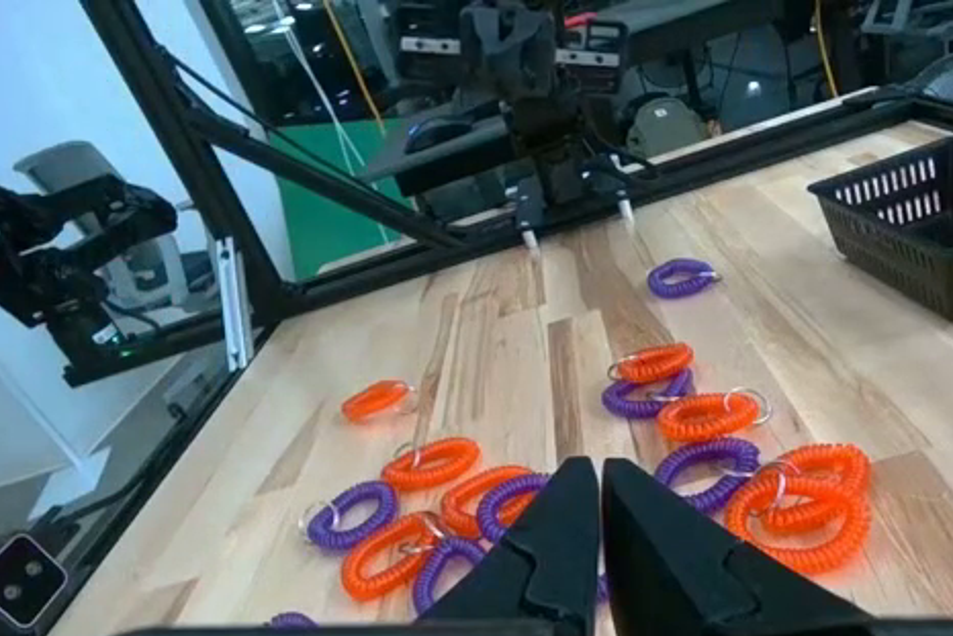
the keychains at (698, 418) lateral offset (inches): 3.0 right
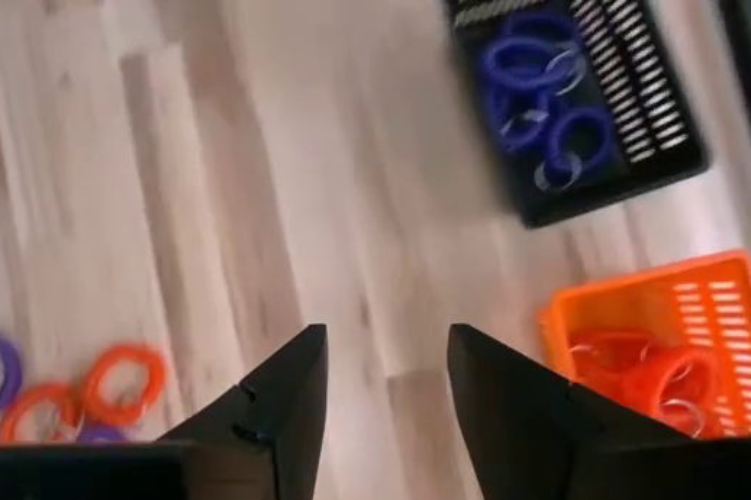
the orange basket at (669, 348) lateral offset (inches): 7.3 right
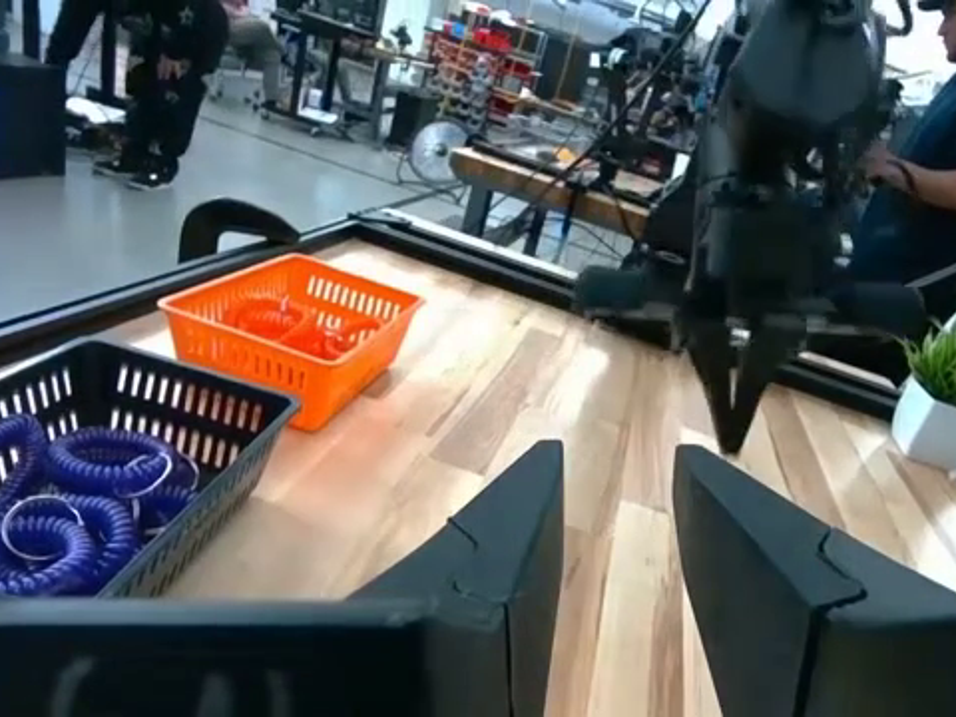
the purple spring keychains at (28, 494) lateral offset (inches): 9.4 left
